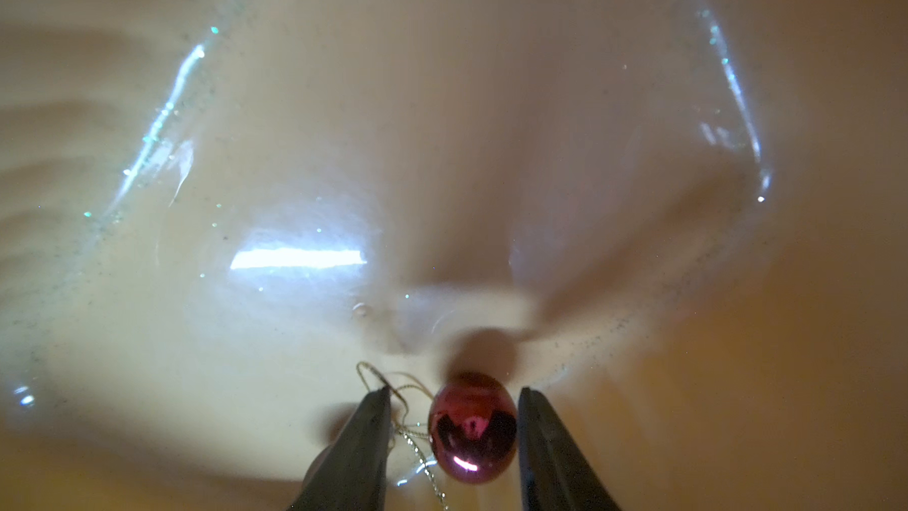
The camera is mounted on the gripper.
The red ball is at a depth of 9.9cm.
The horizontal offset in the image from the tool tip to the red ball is 0.5cm right.
